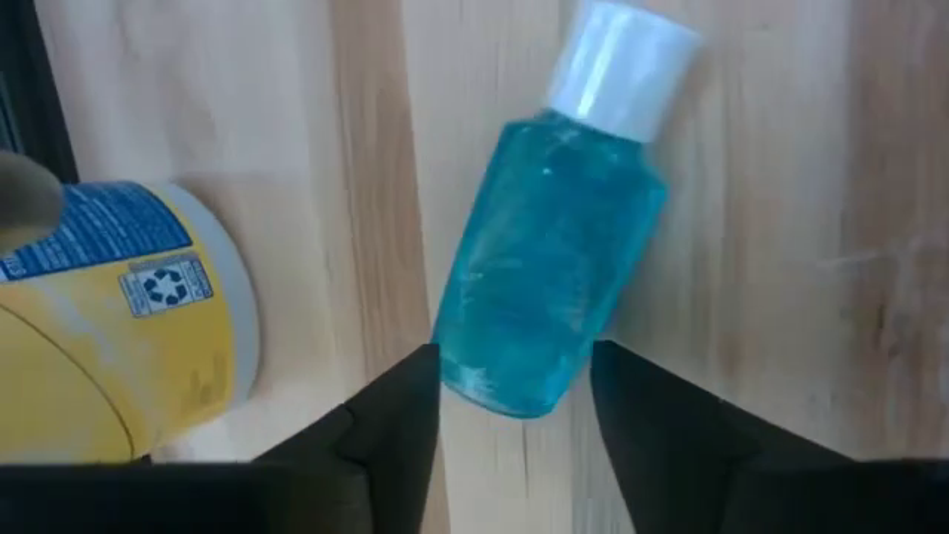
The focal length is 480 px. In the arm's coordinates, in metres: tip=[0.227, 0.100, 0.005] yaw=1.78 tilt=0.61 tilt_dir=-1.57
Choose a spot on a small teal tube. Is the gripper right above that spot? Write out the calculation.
Small teal tube: pixel (549, 254)
Where the gripper would land: (522, 355)
Offset right in the image ≈ 0.008 m
Offset up in the image ≈ 0.025 m
Image right, in the arm's axes = (cos(yaw), sin(yaw)) = (cos(1.78), sin(1.78)) = (-0.208, 0.978)
Image up, in the arm's axes = (-sin(yaw), cos(yaw)) = (-0.978, -0.208)
Move = offset right · image right + offset up · image up = 0.008 · (-0.208, 0.978) + 0.025 · (-0.978, -0.208) = (-0.026, 0.003) m
Target = tip + move = (0.227, 0.100) + (-0.026, 0.003) = (0.201, 0.103) m
Length of the move = √((-0.026)² + 0.003²) = 0.026 m
Lined up (within 0.02 m)? 0.026 ≥ 0.02, so no
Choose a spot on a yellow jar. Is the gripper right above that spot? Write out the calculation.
Yellow jar: pixel (103, 321)
Where the gripper would land: (522, 355)
Offset right in the image ≈ -0.122 m
Offset up in the image ≈ -0.004 m
Image right, in the arm's axes = (cos(yaw), sin(yaw)) = (cos(1.78), sin(1.78)) = (-0.208, 0.978)
Image up, in the arm's axes = (-sin(yaw), cos(yaw)) = (-0.978, -0.208)
Move = offset right · image right + offset up · image up = -0.122 · (-0.208, 0.978) + (-0.004) · (-0.978, -0.208) = (0.029, -0.118) m
Target = tip + move = (0.227, 0.100) + (0.029, -0.118) = (0.256, -0.018) m
Length of the move = √(0.029² + (-0.118)²) = 0.122 m
Lined up (within 0.02 m)? 0.122 ≥ 0.02, so no
